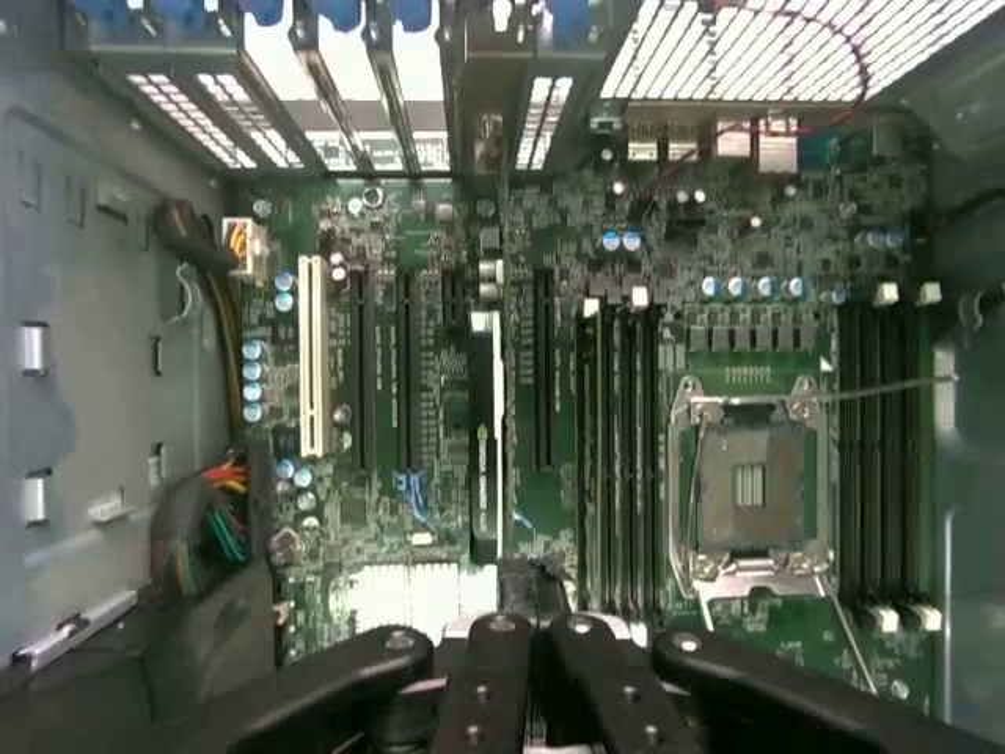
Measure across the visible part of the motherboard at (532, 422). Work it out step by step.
True size ≈ 31.7 cm
Opposite edges: (246, 424), (929, 420)
Size in pixels = √((929 - 246)² + (424 - 420)²) = 683 px
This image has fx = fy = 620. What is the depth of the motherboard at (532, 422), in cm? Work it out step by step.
Depth = focal length × true size / size in pixels = 620 × 31.7 / 683 = 28.8 cm
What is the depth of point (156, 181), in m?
0.22
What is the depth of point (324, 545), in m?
0.28
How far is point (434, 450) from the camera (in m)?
0.28
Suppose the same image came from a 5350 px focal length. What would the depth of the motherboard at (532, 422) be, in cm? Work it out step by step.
Depth = focal length × true size / size in pixels = 5350 × 31.7 / 683 = 248.3 cm
